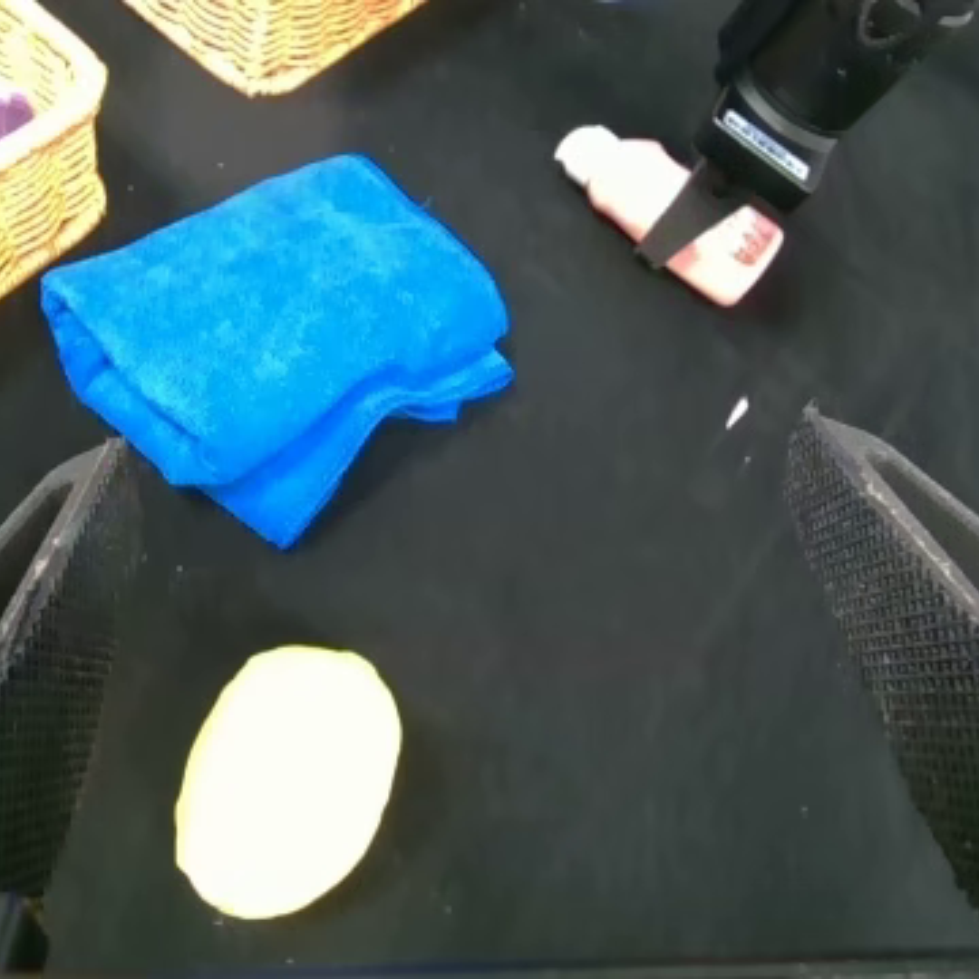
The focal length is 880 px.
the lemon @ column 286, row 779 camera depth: 24.6 cm
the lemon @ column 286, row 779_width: 5.9 cm
